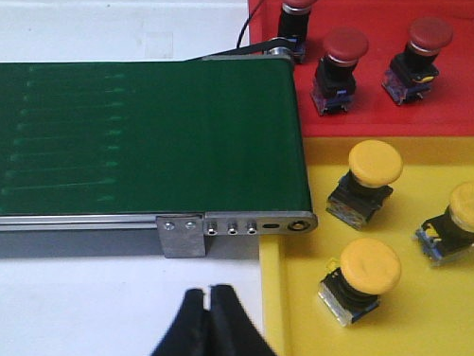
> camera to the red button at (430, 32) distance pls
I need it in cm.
Roughly 40.1 centimetres.
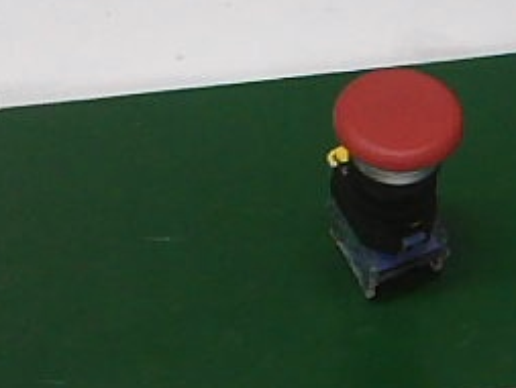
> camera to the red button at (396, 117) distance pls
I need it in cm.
Roughly 28.0 centimetres.
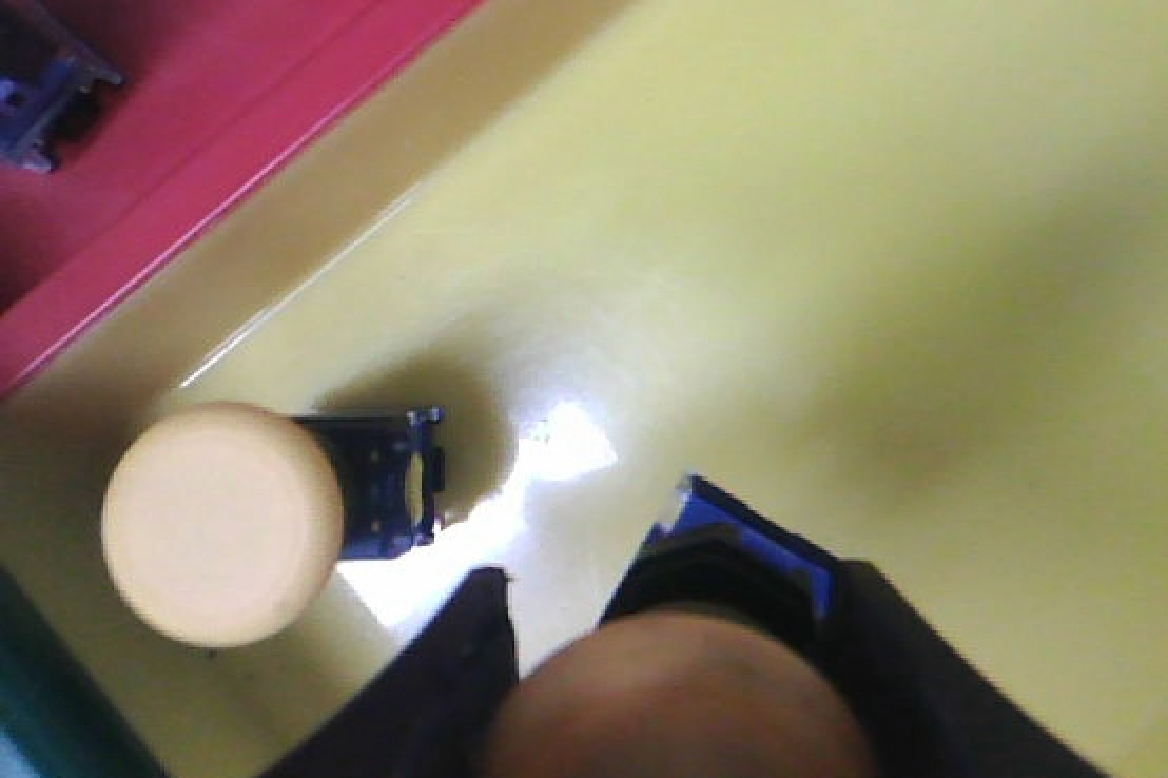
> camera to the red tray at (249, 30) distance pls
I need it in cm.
Roughly 25.2 centimetres.
